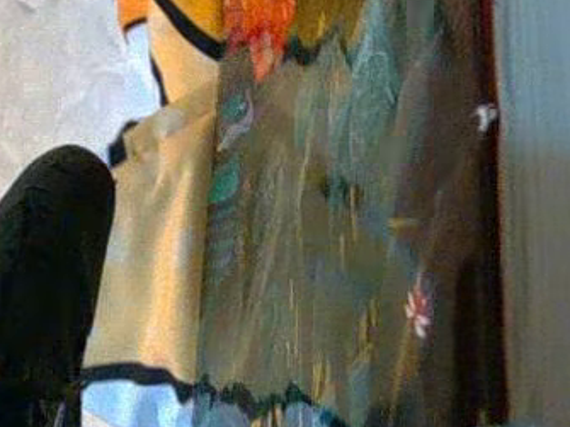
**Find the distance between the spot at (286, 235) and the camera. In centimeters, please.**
12.9 centimeters

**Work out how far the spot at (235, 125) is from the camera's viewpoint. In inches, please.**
7.6 inches

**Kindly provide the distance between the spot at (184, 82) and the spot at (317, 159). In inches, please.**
5.4 inches

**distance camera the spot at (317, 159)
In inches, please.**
4.6 inches

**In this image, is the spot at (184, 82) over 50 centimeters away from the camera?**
No

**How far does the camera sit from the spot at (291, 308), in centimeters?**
11.8 centimeters

